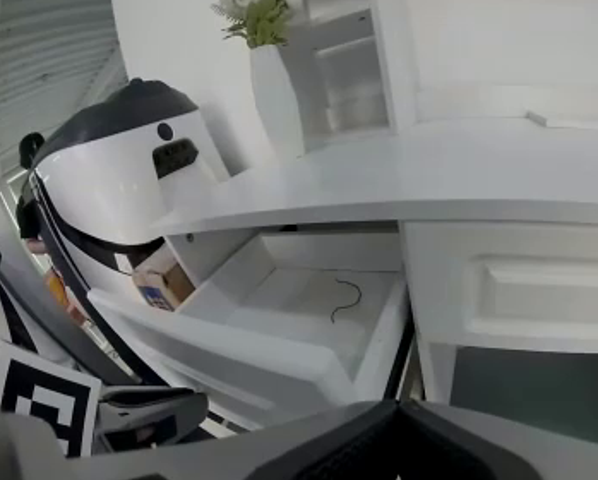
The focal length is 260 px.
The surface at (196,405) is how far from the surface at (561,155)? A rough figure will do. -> Straight line: 45 centimetres.
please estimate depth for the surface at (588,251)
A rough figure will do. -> About 10 centimetres from the camera.
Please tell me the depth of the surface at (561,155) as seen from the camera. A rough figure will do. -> 17 centimetres.
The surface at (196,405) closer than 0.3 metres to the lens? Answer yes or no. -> yes
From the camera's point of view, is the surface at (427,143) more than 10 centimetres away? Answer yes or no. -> yes
